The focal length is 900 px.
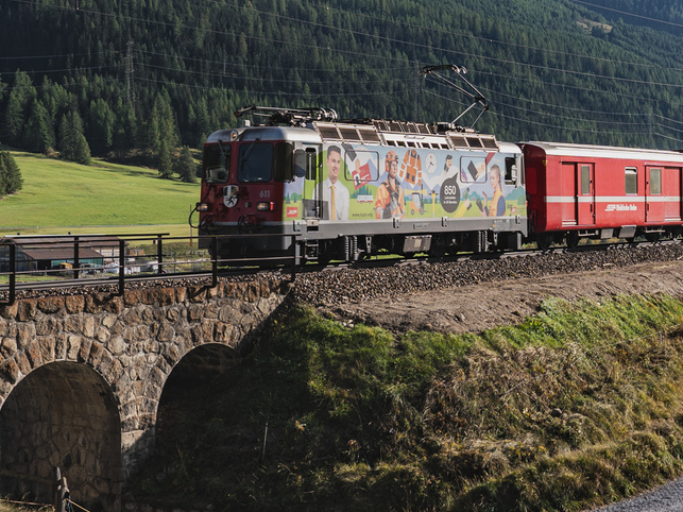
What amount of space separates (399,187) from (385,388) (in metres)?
7.96

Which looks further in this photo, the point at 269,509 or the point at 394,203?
the point at 394,203

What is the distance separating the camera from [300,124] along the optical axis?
25.4m

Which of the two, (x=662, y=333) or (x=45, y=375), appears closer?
(x=45, y=375)

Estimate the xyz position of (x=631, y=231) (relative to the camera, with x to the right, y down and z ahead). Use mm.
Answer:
(12371, -988, 37268)

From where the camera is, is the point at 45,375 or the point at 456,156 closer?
the point at 45,375

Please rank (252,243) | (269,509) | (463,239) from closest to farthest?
(269,509) → (252,243) → (463,239)

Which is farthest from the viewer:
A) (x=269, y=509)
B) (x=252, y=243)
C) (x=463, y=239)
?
(x=463, y=239)

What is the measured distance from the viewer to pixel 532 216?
3314cm

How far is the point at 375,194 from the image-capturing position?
26.7 metres

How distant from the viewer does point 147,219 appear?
7799 cm

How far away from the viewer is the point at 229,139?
25154mm

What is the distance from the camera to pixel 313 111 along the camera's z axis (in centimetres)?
2553

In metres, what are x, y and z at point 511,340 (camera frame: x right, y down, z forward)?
(4.43, 2.19, 23.33)

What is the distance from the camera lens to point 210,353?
23.2 m

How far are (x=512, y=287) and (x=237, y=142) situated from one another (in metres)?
8.91

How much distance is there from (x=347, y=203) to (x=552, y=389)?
775 cm

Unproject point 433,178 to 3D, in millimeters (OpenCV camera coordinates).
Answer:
(2955, -2422, 28387)

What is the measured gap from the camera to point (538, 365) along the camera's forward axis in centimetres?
2299

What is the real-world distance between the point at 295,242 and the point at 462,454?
752 centimetres

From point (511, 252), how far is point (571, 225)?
340 cm

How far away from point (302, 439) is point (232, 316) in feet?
11.3

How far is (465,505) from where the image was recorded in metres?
19.5
